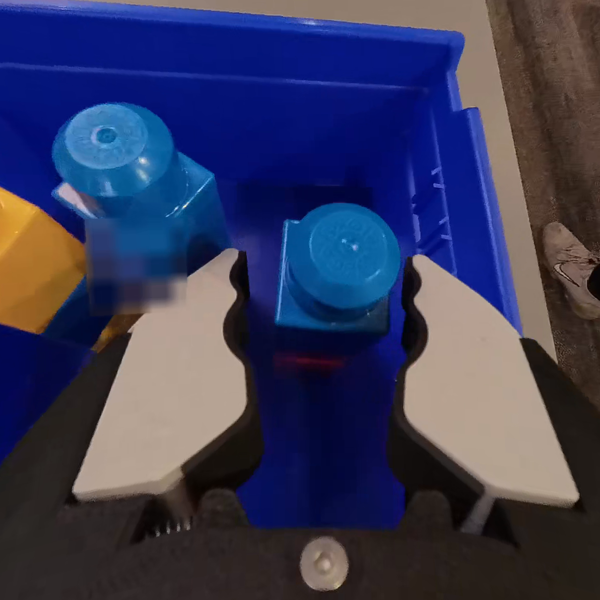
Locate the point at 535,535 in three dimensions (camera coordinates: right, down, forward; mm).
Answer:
(33, 33, 57)

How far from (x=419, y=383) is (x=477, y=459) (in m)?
0.02

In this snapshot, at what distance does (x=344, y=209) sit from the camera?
0.10m

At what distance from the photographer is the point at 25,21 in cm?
14.6

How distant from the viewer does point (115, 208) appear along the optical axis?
102 mm

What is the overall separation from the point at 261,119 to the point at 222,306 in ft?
0.42

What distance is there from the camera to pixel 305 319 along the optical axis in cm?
10.8

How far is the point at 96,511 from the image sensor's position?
63 millimetres

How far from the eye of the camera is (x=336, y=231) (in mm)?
94

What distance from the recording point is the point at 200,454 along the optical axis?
0.07m

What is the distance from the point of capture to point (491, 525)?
6.4 centimetres

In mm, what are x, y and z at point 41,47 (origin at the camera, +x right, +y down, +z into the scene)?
(-97, -96, 156)

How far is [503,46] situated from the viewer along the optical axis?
1.29 m

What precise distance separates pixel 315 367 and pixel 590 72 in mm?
1684

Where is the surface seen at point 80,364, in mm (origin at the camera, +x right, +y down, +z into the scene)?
(-109, 32, 214)
